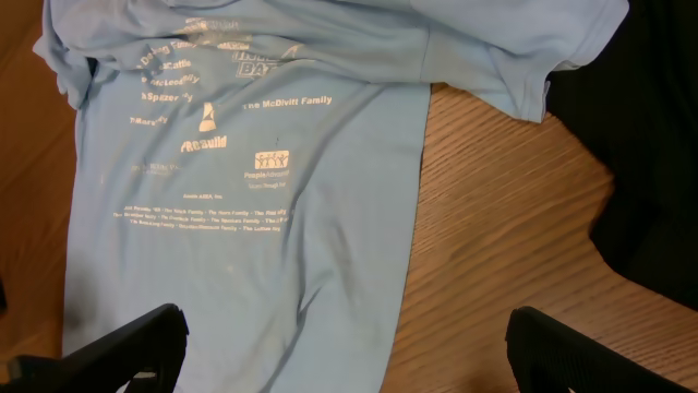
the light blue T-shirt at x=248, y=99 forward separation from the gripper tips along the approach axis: 31.9 cm.
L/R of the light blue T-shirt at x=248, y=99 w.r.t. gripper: Left.
